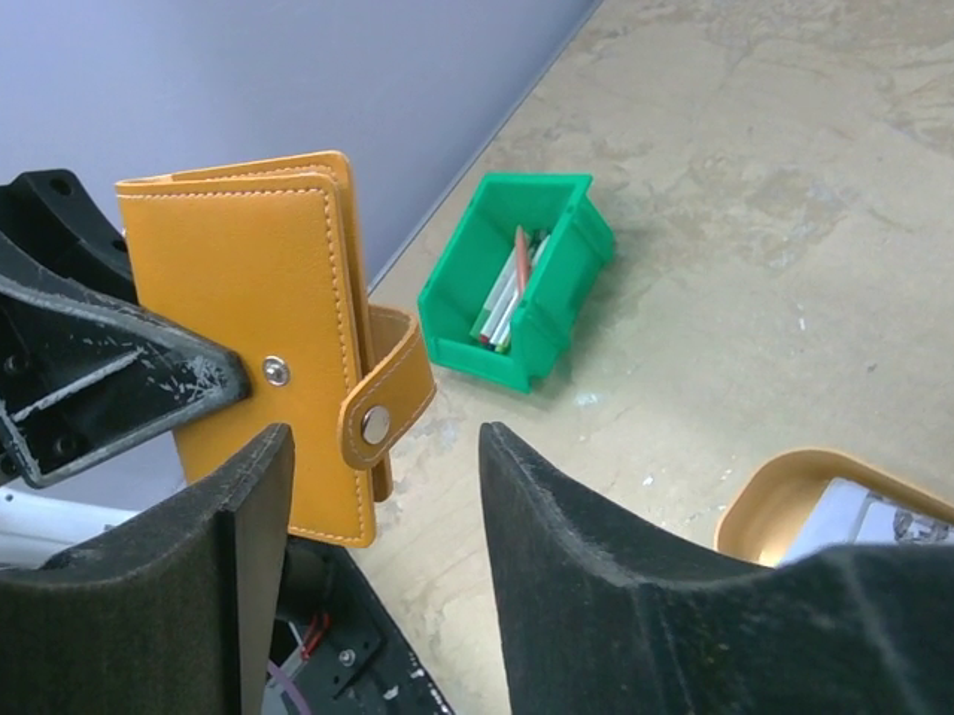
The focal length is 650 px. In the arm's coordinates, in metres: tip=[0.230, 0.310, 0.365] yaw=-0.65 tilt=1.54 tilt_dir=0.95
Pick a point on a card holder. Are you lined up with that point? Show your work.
Card holder: pixel (242, 231)
Where the gripper would land if it went straight down: (767, 676)
Error right in the image: about -0.018 m
Error up in the image: about 0.049 m
Image right, in the arm's axes = (cos(yaw), sin(yaw)) = (cos(-0.65), sin(-0.65)) = (0.796, -0.605)
Image up, in the arm's axes = (-sin(yaw), cos(yaw)) = (0.605, 0.796)
Move = error right * image right + error up * image up = -0.018 * (0.796, -0.605) + 0.049 * (0.605, 0.796) = (0.015, 0.050) m
New position = tip + move = (0.230, 0.310) + (0.015, 0.050) = (0.245, 0.360) m
Length of the move = sqrt(0.015^2 + 0.050^2) = 0.052 m
Lined up (within 0.02 m)? 0.052 >= 0.02, so no
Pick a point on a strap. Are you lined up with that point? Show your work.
Strap: pixel (386, 402)
Where the gripper would land if it went straight down: (767, 676)
Error right in the image: about -0.009 m
Error up in the image: about 0.018 m
Image right, in the arm's axes = (cos(yaw), sin(yaw)) = (cos(-0.65), sin(-0.65)) = (0.796, -0.605)
Image up, in the arm's axes = (-sin(yaw), cos(yaw)) = (0.605, 0.796)
Move = error right * image right + error up * image up = -0.009 * (0.796, -0.605) + 0.018 * (0.605, 0.796) = (0.004, 0.020) m
New position = tip + move = (0.230, 0.310) + (0.004, 0.020) = (0.234, 0.330) m
Length of the move = sqrt(0.004^2 + 0.020^2) = 0.02040 m
Lined up (within 0.02 m)? 0.02040 >= 0.02, so no
